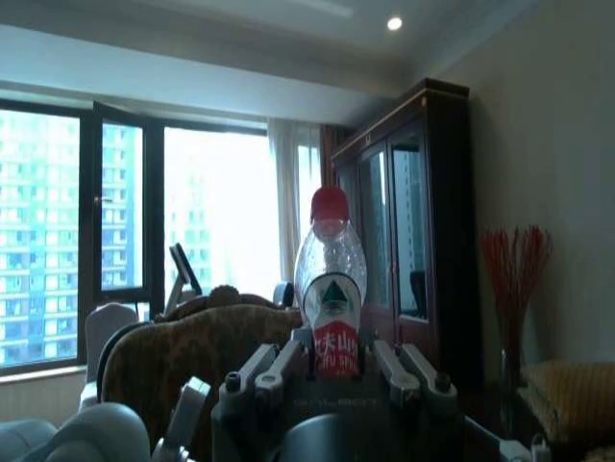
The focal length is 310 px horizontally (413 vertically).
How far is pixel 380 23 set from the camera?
8.013 feet

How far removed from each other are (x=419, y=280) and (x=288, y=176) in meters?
1.80

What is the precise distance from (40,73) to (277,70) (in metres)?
1.78

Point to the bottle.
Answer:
[330, 279]

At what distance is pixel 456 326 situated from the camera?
217.9 centimetres

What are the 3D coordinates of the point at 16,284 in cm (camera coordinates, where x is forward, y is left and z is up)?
(266.5, 254.4, -32.2)

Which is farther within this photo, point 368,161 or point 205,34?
point 368,161

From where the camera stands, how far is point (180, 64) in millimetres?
2308

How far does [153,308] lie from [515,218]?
10.298ft

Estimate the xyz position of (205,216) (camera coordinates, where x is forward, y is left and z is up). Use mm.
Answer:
(3333, 1142, 151)

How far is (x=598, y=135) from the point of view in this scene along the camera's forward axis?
1.65 meters

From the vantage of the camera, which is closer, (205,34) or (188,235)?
(205,34)

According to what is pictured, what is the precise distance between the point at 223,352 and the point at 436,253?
150.1 centimetres

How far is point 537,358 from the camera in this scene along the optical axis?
75.49 inches

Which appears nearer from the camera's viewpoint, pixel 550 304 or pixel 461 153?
pixel 550 304

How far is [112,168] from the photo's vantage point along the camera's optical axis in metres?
3.04

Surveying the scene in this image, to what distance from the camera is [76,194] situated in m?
2.87

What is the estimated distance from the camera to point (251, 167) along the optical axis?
3.56 m
